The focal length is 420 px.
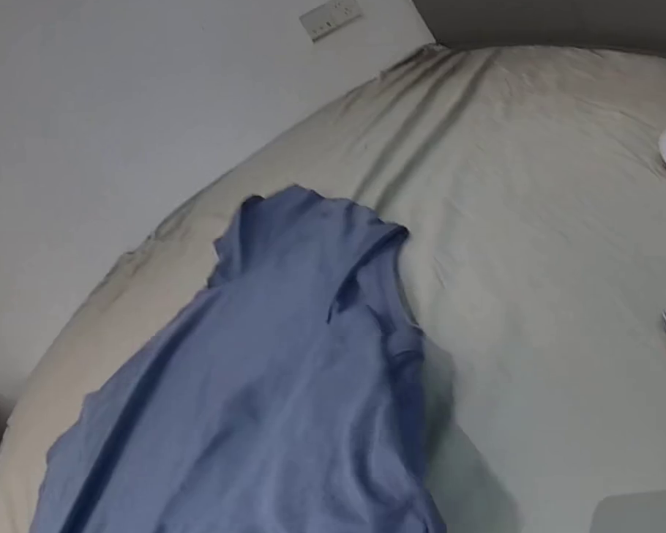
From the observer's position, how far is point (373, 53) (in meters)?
1.299

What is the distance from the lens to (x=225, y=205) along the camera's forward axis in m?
0.980

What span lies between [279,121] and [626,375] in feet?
4.431

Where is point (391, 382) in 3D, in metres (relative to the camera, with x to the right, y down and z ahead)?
(0.033, 0.066, 0.232)

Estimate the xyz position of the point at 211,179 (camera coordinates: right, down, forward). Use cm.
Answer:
(-41.9, -30.6, 140.9)

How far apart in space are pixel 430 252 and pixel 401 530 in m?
0.241

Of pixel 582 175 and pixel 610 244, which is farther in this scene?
pixel 582 175

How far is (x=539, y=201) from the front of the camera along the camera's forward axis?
12.71 inches

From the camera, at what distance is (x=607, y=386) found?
171 millimetres

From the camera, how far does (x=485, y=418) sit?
0.656ft

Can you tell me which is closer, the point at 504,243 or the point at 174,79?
the point at 504,243

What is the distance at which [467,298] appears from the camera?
281 millimetres

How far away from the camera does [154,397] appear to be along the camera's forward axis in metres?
0.447

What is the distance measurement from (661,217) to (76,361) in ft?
3.761

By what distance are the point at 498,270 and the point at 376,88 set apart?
0.975 metres

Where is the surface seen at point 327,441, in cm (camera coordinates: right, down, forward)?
(-0.6, 10.0, 22.8)

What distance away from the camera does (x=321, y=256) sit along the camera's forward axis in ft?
1.429

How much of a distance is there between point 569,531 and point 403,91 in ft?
3.060

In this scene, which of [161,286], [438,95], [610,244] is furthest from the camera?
[161,286]

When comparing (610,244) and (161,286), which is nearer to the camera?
(610,244)

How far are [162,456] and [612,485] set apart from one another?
37.3cm

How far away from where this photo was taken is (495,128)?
488 millimetres

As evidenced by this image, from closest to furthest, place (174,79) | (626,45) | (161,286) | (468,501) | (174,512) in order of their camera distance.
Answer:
(468,501)
(174,512)
(626,45)
(161,286)
(174,79)
